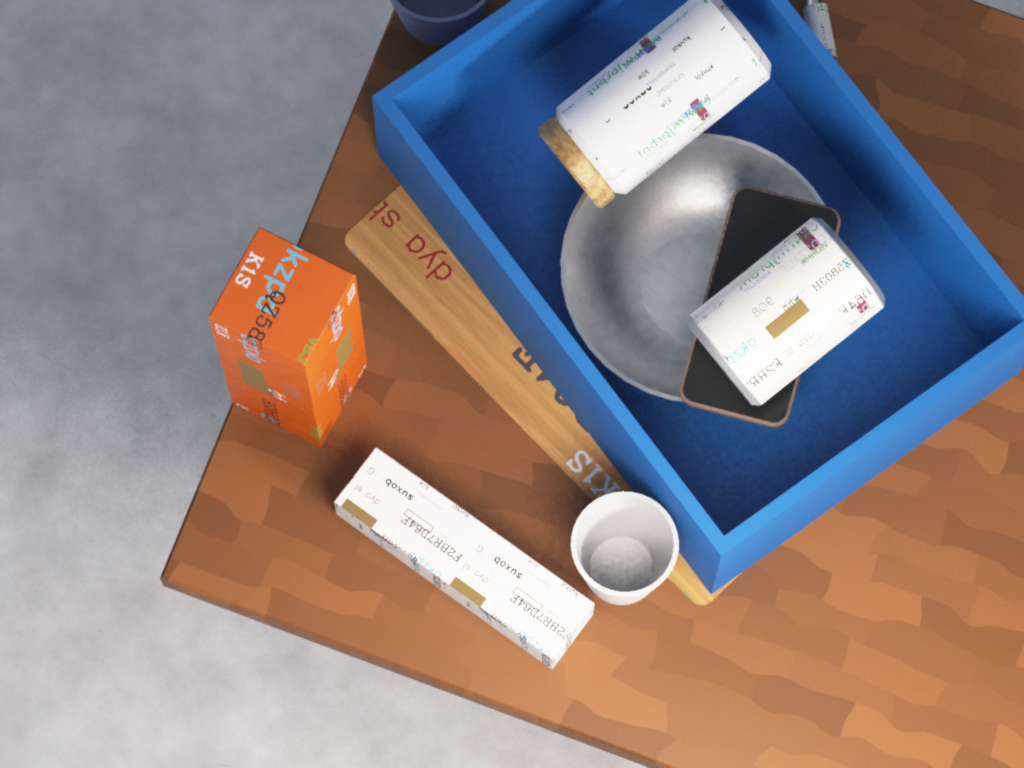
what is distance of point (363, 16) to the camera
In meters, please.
3.24

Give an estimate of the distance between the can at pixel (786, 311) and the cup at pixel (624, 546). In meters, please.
0.21

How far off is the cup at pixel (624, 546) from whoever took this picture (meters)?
2.48

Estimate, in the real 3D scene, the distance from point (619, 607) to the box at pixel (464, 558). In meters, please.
0.11

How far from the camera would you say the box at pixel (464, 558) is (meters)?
2.44

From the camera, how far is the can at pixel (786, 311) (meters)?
2.37

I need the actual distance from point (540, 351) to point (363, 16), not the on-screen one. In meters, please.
0.84

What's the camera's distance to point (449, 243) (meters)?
2.52

